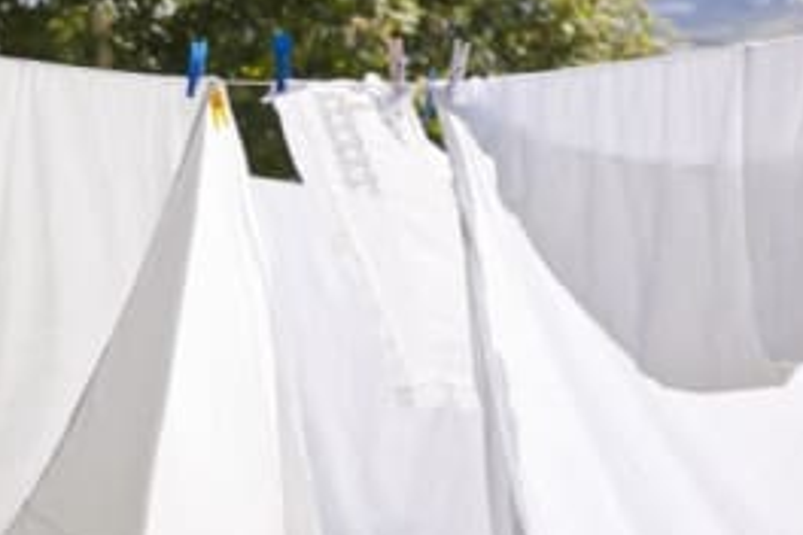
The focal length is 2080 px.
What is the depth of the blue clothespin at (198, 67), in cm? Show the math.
Endpoints: (199, 38), (194, 95)
Actual size: about 7.8 cm
Size in pixels = sqrt((199 - 194)^2 + (95 - 38)^2) = 57 px
Depth = focal length * actual size / size in pixels = 2080 * 7.8 / 57 = 284.6 cm
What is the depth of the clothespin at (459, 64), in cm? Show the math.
Endpoints: (463, 39), (451, 97)
Actual size: about 7.8 cm
Size in pixels = sqrt((463 - 451)^2 + (97 - 39)^2) = 59 px
Depth = focal length * actual size / size in pixels = 2080 * 7.8 / 59 = 275.0 cm
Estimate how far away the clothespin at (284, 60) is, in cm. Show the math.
Endpoints: (282, 29), (282, 92)
Actual size: about 9.2 cm
Size in pixels = 92 - 29 = 63 px
Depth = focal length * actual size / size in pixels = 2080 * 9.2 / 63 = 303.7 cm
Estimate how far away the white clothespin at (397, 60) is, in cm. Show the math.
Endpoints: (396, 36), (399, 91)
Actual size: about 8.1 cm
Size in pixels = sqrt((399 - 396)^2 + (91 - 36)^2) = 55 px
Depth = focal length * actual size / size in pixels = 2080 * 8.1 / 55 = 306.3 cm
